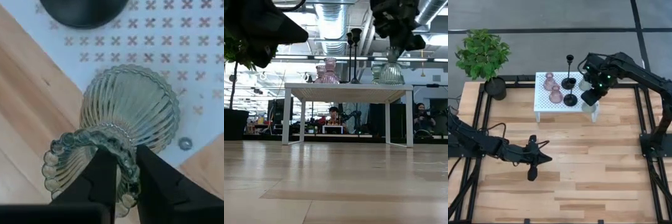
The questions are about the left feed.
**Question:** Let me know the depth of pixel (71, 116). Report lengths in inches.
**Answer:** 14.1 inches from the camera.

**Question:** Depth to pixel (20, 52), please. Report lengths in inches.
**Answer:** About 14.0 inches.

**Question:** Depth of pixel (7, 30) from the viewer (inches)?
**Answer:** Somewhere near 13.9 inches.

**Question:** Camera-to-pixel (63, 60) range (inches)?
**Answer:** The depth is 7.2 inches.

**Question:** Checking: how far is pixel (52, 19) from my camera right now (inches)?
**Answer:** Roughly 7.0 inches.

**Question:** Would you say pixel (222, 123) lies more than 3.7 inches from where the camera is? Answer yes or no.
**Answer:** yes

**Question:** Range to pixel (180, 149) (inches)?
**Answer:** It's about 7.0 inches away.

**Question:** I need the actual distance from pixel (52, 19) to pixel (7, 30), not the on-screen one. Report lengths in inches.
**Answer:** 8.3 inches or so.

